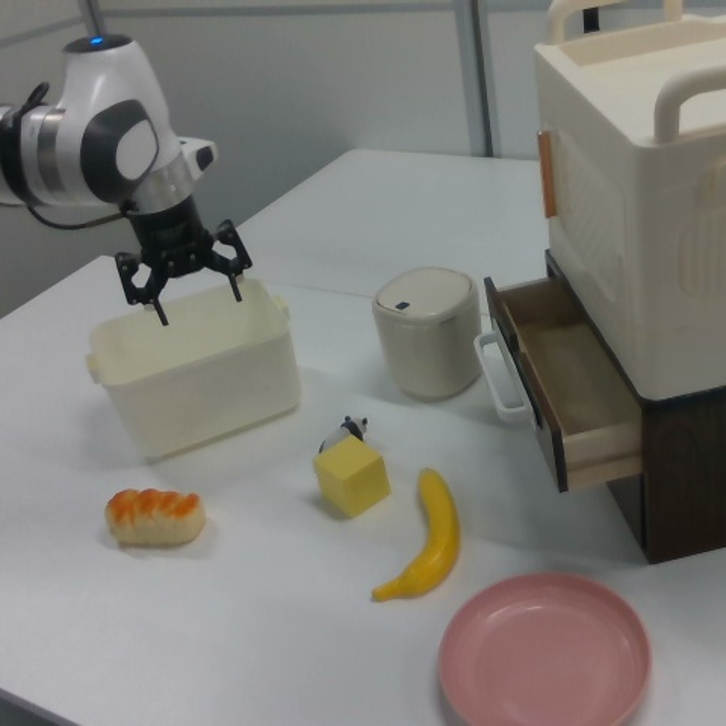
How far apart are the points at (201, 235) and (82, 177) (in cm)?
22.3
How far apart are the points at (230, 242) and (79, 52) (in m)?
0.28
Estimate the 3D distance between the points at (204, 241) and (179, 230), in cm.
5.1
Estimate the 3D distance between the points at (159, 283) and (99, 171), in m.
0.24
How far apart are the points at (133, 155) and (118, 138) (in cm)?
2.7
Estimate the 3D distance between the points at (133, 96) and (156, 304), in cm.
27.7
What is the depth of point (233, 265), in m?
1.12
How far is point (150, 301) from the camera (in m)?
1.10
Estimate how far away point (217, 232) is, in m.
1.09
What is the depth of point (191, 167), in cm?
102.8
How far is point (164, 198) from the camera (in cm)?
100.0
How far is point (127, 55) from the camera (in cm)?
91.1
